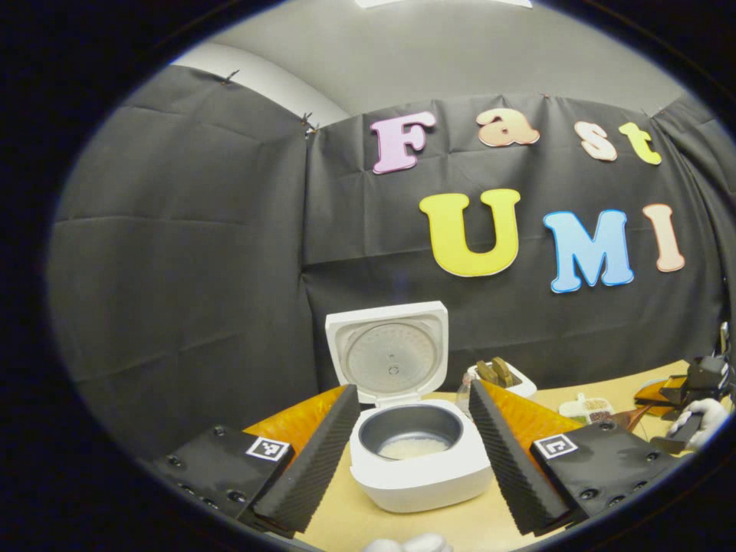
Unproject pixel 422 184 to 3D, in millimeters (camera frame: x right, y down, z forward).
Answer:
(206, -424, 911)

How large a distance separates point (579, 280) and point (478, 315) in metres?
0.425

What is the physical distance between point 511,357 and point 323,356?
2.728ft

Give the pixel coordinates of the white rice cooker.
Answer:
(418, 475)

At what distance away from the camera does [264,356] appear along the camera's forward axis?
0.840 m

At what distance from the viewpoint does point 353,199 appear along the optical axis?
1038 mm

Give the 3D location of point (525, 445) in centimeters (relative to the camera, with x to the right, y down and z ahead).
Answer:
(5.7, 7.7, 5.8)

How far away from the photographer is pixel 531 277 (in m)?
0.734

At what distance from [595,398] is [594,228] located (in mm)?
716

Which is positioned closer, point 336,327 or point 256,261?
point 336,327

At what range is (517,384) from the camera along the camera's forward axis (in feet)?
1.656

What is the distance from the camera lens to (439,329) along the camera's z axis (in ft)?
1.741

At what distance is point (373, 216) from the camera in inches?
39.04

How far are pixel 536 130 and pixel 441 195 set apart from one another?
0.580 meters

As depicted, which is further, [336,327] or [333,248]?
[333,248]

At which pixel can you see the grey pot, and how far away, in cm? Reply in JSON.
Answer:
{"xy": [411, 433], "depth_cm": 51.6}

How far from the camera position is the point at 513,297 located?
0.765 metres

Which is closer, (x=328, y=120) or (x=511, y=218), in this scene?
(x=511, y=218)

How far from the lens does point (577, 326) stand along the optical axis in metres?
0.655
